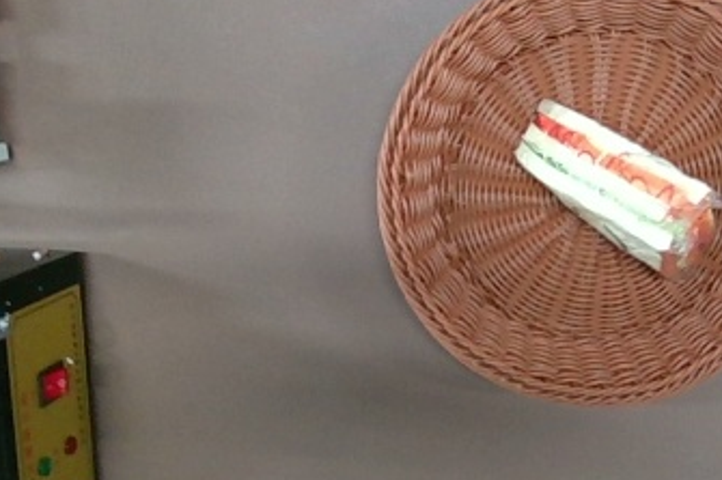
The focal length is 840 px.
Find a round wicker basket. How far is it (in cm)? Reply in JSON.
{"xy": [453, 261], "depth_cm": 60.4}
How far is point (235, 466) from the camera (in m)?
0.667
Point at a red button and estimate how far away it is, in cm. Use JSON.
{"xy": [54, 384], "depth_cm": 59.2}
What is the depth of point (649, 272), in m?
0.608
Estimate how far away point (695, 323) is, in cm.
59.7
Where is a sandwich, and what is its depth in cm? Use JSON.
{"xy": [615, 186], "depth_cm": 51.0}
